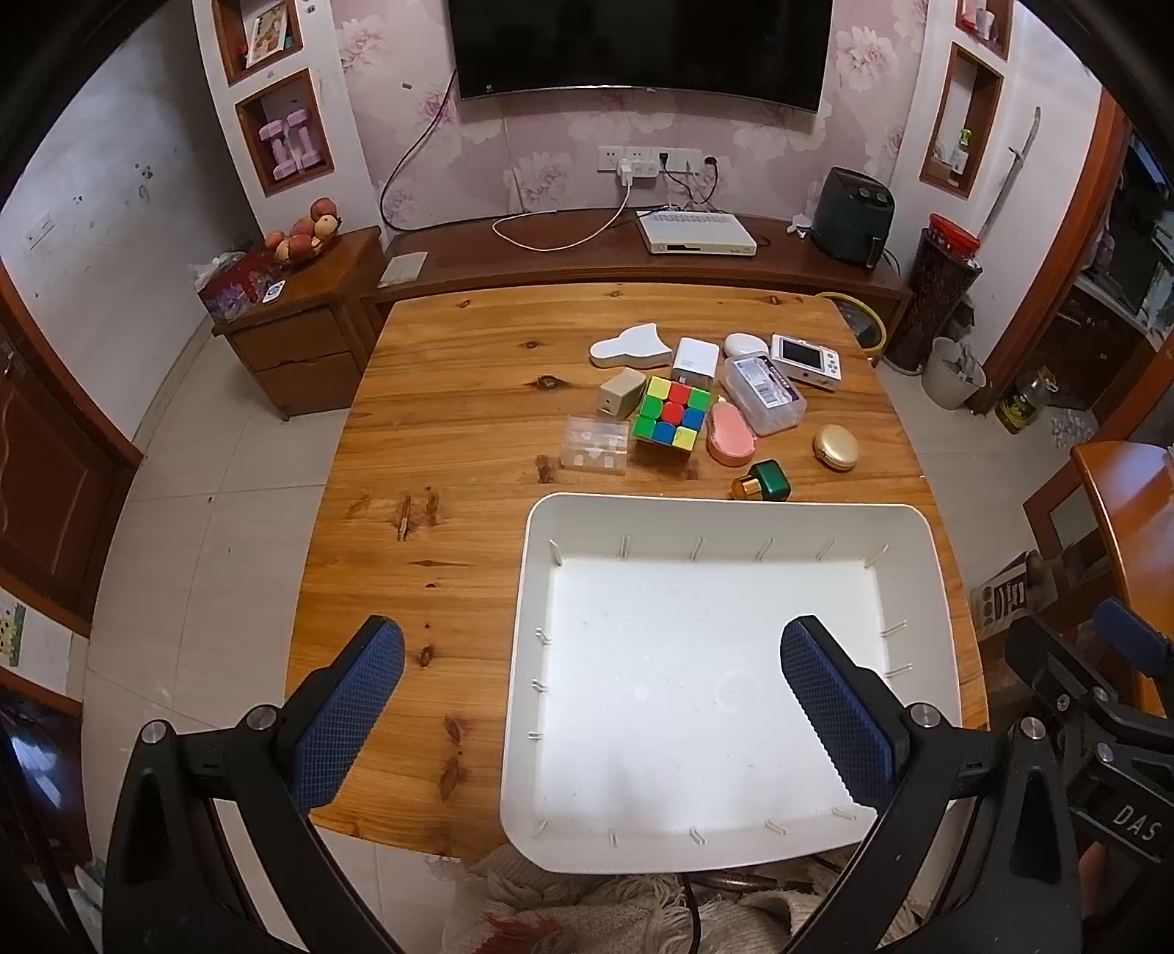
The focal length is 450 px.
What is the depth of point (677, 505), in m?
0.30
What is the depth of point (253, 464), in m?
1.22
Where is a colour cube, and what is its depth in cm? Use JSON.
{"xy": [670, 412], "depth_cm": 36.8}
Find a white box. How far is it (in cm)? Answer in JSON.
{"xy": [674, 740], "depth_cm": 28.7}
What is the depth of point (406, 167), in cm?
106.2
